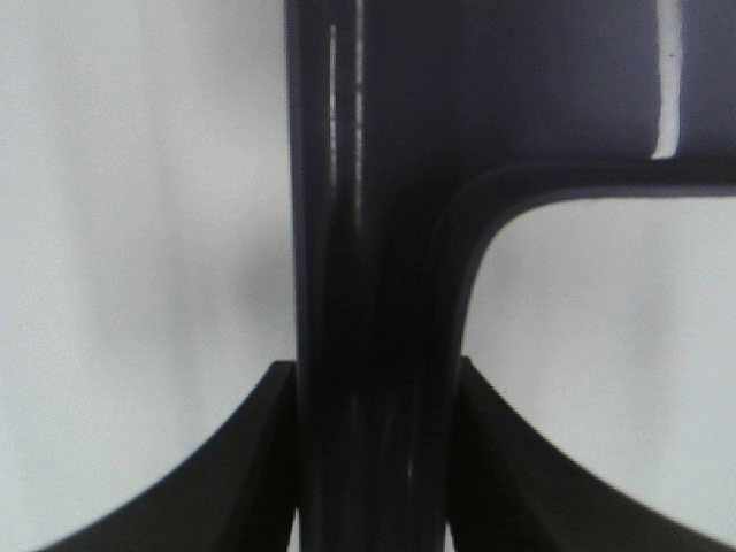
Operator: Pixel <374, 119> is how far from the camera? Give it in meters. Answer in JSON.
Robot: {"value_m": 0.112}
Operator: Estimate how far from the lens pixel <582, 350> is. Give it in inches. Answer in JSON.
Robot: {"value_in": 7.1}
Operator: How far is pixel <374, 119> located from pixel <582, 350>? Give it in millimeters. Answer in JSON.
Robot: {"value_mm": 111}
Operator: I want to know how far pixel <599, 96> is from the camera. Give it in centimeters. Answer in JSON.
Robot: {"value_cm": 11.8}
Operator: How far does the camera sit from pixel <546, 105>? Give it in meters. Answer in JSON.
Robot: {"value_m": 0.117}
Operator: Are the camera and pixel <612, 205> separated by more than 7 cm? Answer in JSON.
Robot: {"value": true}
